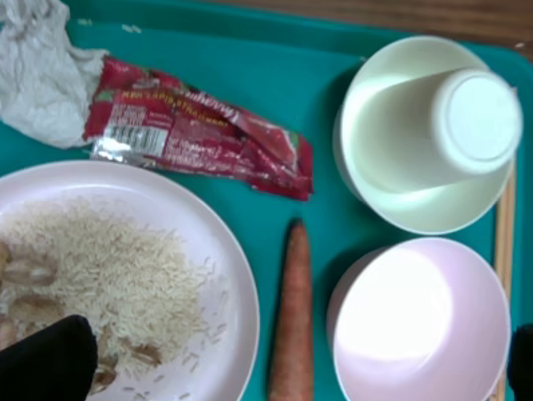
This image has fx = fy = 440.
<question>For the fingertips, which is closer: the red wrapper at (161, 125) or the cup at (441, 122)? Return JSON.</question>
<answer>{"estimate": "cup"}</answer>
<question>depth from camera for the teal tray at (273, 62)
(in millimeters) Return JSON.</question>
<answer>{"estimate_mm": 282}</answer>
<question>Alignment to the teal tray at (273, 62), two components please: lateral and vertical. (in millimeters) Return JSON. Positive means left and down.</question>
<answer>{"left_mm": 20, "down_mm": -20}</answer>
